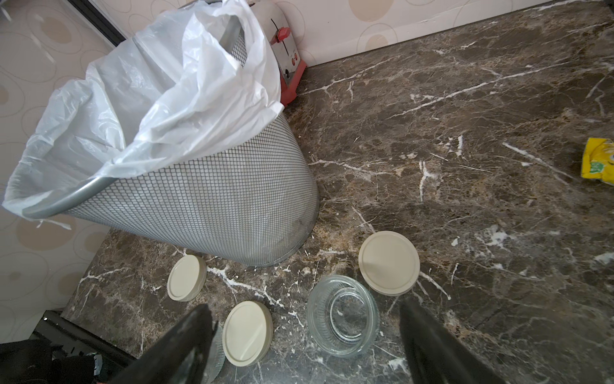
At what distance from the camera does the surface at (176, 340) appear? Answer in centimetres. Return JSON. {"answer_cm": 7.1}
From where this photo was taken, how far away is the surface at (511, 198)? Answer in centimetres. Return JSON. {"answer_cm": 28.7}
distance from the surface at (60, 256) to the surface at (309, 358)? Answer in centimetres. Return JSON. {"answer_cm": 74.1}
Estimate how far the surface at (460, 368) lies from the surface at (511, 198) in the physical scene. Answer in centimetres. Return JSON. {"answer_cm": 32.7}
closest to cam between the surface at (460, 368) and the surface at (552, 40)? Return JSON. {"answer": "surface at (460, 368)"}
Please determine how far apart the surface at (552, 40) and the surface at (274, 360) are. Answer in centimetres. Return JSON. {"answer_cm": 66.7}
